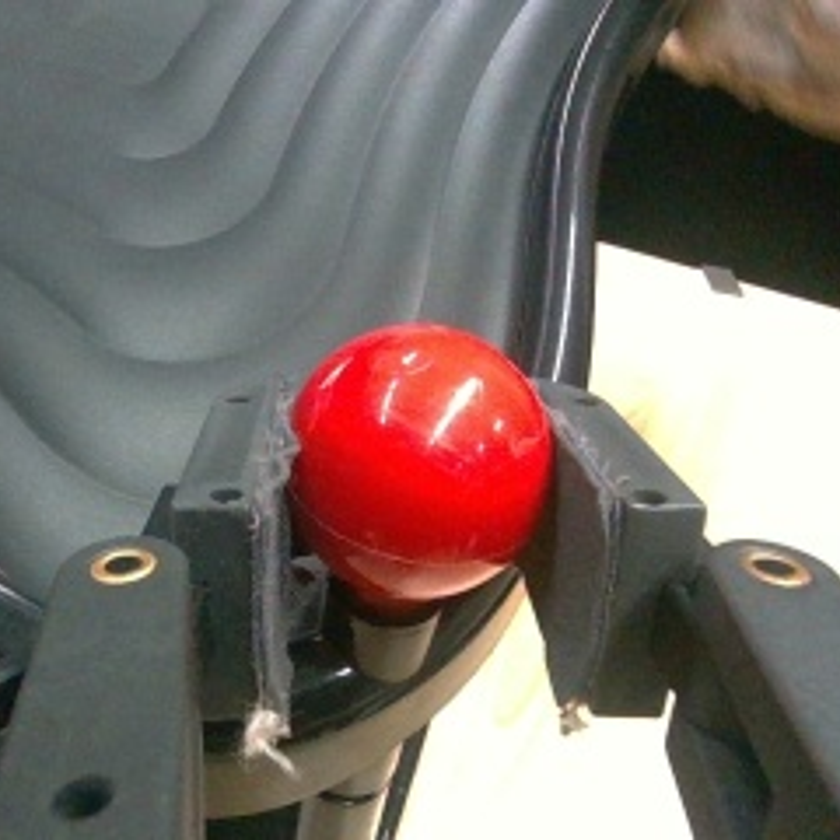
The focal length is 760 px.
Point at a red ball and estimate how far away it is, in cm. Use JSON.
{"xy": [421, 467], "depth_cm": 8.4}
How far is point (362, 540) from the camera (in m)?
0.088
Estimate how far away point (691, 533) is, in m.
0.077
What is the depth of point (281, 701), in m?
0.083
